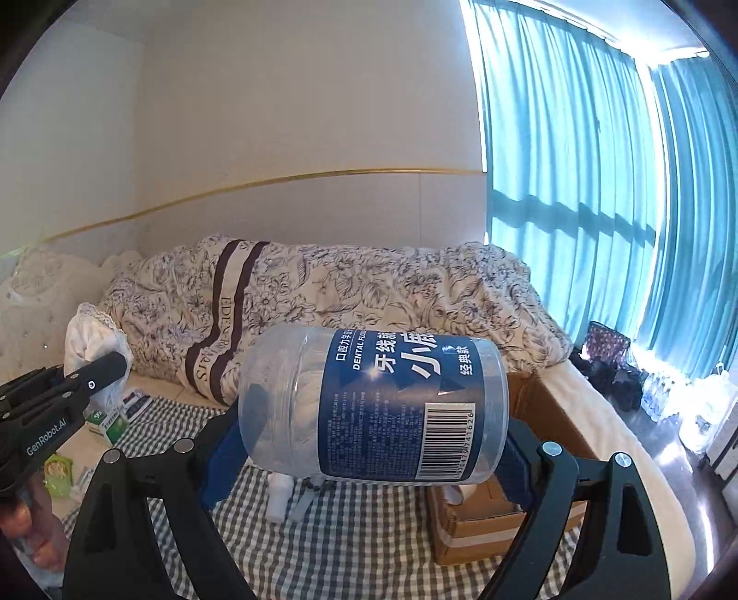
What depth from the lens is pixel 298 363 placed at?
3.41 inches

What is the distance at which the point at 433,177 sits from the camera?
47.15 inches

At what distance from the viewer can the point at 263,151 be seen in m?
1.18

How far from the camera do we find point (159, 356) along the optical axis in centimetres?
65.5

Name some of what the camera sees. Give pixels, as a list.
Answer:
- clear plastic jar [372, 402]

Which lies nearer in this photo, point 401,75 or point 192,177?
point 401,75

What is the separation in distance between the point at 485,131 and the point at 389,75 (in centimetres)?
54.8

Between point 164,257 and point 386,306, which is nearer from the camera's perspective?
point 386,306

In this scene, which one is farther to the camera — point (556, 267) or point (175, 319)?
point (556, 267)

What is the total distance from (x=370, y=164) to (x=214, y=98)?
38.32 inches

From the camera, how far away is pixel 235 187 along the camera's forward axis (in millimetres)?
1234

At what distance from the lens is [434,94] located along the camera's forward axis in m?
1.04

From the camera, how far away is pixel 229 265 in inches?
34.98

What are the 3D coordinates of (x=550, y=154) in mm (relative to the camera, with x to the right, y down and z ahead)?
(990, -850, 1147)

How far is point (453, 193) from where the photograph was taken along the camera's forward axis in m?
1.22

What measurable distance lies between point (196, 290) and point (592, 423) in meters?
1.23

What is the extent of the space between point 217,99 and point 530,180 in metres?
1.74

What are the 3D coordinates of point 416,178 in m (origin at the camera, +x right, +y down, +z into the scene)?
(0.221, -0.605, 1.203)
